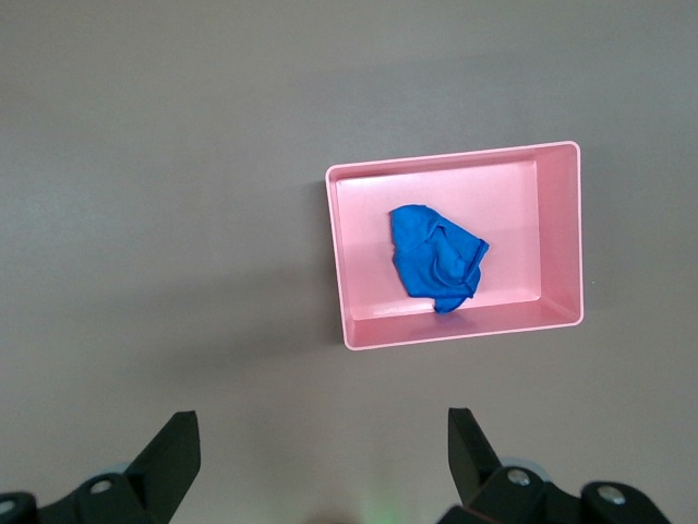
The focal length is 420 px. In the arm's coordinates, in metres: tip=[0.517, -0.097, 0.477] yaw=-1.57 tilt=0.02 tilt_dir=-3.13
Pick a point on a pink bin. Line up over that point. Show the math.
Pink bin: pixel (339, 263)
Going straight down, the gripper lands at: (340, 265)
Error right in the image ≈ -0.001 m
Error up in the image ≈ 0.001 m
Image right, in the arm's axes = (cos(yaw), sin(yaw)) = (cos(-1.57), sin(-1.57)) = (0.001, -1.000)
Image up, in the arm's axes = (-sin(yaw), cos(yaw)) = (1.000, 0.001)
Move = error right × image right + error up × image up = -0.001 × (0.001, -1.000) + 0.001 × (1.000, 0.001) = (0.001, 0.001) m
New position = tip + move = (0.517, -0.097) + (0.001, 0.001) = (0.518, -0.096) m
Distance to move = √(0.001² + 0.001²) = 0.001 m
Lined up already (within 0.02 m)? 0.001 < 0.02, so yes
